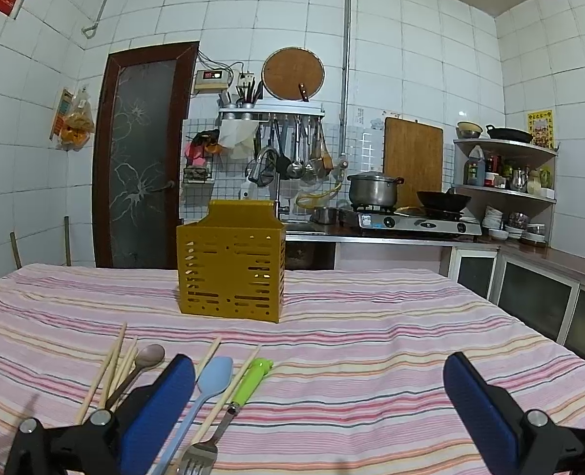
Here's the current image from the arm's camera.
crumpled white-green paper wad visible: no
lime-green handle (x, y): (252, 382)
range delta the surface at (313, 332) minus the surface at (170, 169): -130.7 centimeters
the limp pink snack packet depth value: not in the image
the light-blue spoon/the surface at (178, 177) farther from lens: the surface at (178, 177)
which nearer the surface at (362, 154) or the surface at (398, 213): the surface at (398, 213)
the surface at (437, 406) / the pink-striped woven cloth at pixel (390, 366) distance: 7.6 centimeters
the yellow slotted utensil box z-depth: 40.7 centimeters
